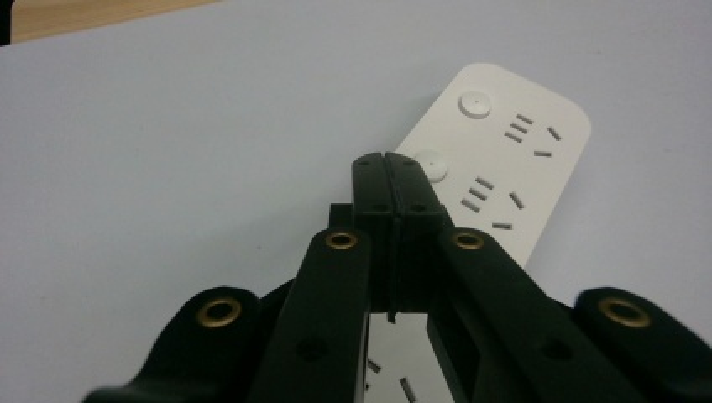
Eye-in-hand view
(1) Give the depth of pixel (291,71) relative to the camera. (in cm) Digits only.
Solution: 21.9
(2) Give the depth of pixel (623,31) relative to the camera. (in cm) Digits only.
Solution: 24.5
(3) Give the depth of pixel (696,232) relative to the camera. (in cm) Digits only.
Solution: 17.8
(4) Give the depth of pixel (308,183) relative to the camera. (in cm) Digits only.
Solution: 18.5
